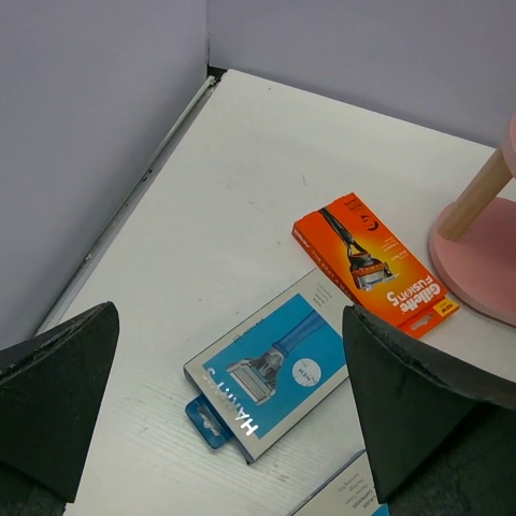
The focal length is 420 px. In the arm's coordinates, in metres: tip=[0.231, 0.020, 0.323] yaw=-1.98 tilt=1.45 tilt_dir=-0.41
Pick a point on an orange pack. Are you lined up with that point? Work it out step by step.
Orange pack: at (342, 235)
Going straight down, the gripper lands at: (223, 449)
Offset right in the picture ≈ 0.135 m
Offset up in the picture ≈ 0.244 m
Picture right, in the arm's axes = (cos(yaw), sin(yaw)) = (cos(-1.98), sin(-1.98)) = (-0.398, -0.917)
Picture up, in the arm's axes = (-sin(yaw), cos(yaw)) = (0.917, -0.398)
Move = offset right * picture right + offset up * picture up = 0.135 * (-0.398, -0.917) + 0.244 * (0.917, -0.398) = (0.170, -0.221) m
Target = tip + move = (0.231, 0.020) + (0.170, -0.221) = (0.401, -0.201) m
Distance to move = sqrt(0.170^2 + (-0.221)^2) = 0.279 m
Lined up (within 0.02 m)? 0.279 >= 0.02, so no
